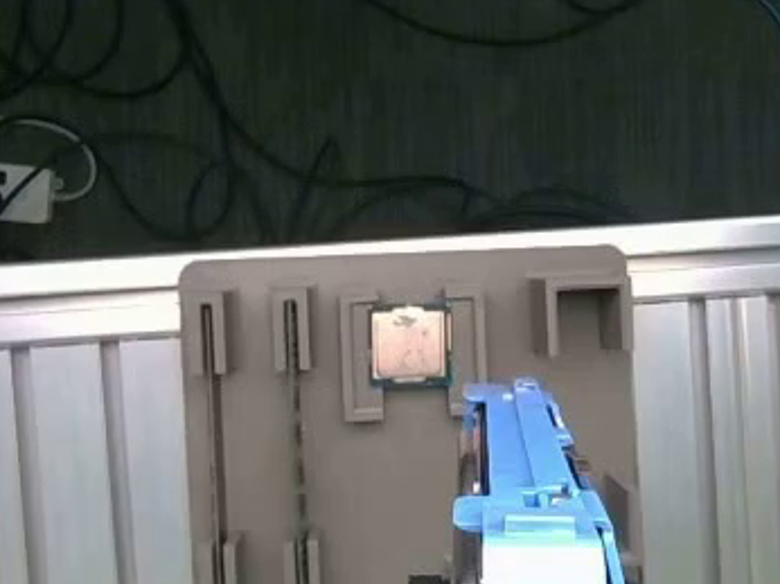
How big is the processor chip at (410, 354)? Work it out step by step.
Real size ≈ 3.6 cm
Opposite edges: (410, 305), (410, 384)
Apparent size = 384 − 305 = 79 px
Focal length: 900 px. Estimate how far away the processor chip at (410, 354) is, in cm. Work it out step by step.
Depth = focal length × real size ÷ apparent size = 900 × 3.6 ÷ 79 = 41.0 cm
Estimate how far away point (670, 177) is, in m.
1.28
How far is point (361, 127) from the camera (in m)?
1.24
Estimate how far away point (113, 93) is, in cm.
120.6
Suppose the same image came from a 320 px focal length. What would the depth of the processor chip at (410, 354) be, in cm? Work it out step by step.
Depth = focal length × real size ÷ apparent size = 320 × 3.6 ÷ 79 = 14.6 cm
